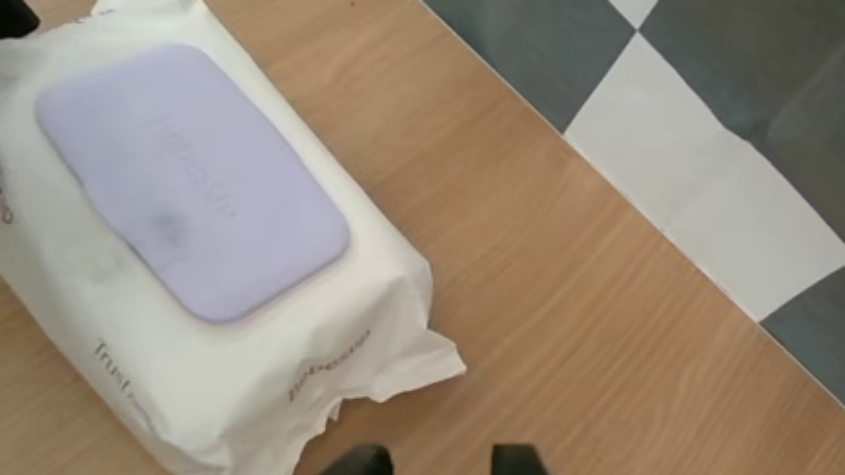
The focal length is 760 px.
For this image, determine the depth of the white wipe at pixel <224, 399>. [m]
0.257
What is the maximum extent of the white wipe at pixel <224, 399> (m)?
0.186
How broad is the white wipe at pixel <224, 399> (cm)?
12.1
